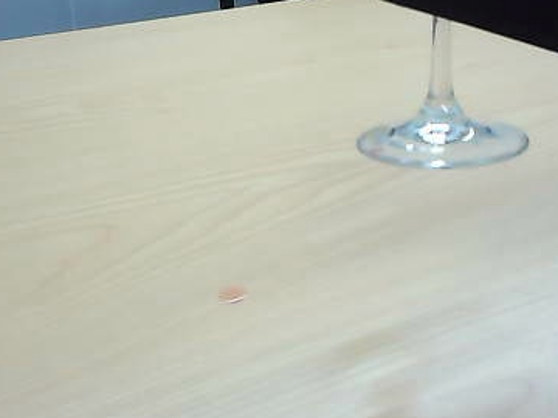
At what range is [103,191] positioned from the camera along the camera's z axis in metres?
0.442

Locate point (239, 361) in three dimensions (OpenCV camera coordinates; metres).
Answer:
(-0.018, 0.069, 0.320)

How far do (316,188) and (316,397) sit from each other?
0.176 m

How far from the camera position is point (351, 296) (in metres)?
0.360

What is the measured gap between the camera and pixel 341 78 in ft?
2.014

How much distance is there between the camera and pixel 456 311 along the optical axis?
352 mm

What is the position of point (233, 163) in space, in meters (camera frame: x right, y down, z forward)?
(-0.031, -0.031, 0.476)

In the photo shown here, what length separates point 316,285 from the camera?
36.7cm

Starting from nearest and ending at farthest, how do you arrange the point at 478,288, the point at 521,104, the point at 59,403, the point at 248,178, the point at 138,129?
the point at 59,403
the point at 478,288
the point at 248,178
the point at 138,129
the point at 521,104

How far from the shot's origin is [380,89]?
1.950ft

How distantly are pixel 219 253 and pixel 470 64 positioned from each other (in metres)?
0.367

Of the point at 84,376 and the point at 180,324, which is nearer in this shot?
the point at 84,376

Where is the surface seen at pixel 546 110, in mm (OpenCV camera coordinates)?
(212, -78, 559)

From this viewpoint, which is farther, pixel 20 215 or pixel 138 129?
pixel 138 129

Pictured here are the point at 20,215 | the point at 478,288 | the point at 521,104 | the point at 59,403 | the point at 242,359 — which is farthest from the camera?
the point at 521,104

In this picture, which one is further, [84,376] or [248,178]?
[248,178]

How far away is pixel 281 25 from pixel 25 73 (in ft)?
0.885

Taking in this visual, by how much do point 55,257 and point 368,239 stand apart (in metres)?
0.174

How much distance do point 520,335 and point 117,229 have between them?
22.4 cm

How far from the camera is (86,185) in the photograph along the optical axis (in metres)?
0.448

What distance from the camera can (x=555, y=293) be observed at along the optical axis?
367 millimetres

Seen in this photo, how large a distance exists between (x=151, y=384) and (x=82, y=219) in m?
0.143

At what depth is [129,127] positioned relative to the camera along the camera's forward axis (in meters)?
0.520
